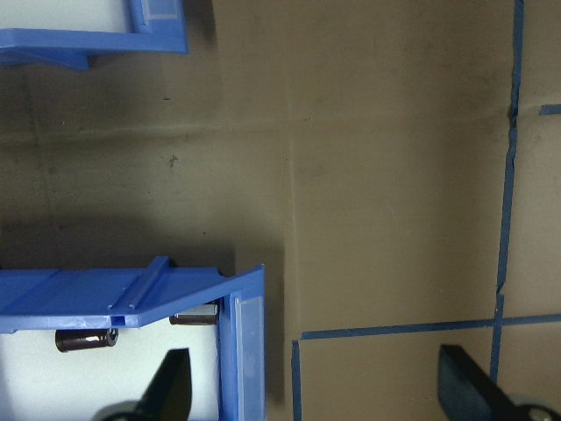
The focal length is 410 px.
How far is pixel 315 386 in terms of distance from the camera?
1.581ft

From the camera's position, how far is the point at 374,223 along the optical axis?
44.0 cm

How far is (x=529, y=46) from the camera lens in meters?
0.40

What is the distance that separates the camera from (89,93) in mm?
399

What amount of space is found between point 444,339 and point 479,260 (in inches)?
4.03

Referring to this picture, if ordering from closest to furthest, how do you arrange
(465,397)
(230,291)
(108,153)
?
(465,397) < (230,291) < (108,153)

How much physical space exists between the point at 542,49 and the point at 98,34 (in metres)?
0.41

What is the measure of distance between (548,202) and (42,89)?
0.54 metres

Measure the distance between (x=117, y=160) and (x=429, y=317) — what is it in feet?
1.26

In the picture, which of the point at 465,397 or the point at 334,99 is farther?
the point at 334,99

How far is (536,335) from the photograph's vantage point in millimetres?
478

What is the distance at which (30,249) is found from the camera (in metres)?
0.43

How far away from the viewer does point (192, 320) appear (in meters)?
0.40

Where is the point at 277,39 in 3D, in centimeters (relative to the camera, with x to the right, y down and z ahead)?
(-0.6, -16.5, 39.4)

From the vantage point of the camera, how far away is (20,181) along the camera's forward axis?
41.5 cm

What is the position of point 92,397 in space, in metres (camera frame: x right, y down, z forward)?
(-0.213, 0.209, 0.449)

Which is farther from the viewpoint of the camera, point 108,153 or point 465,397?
point 108,153

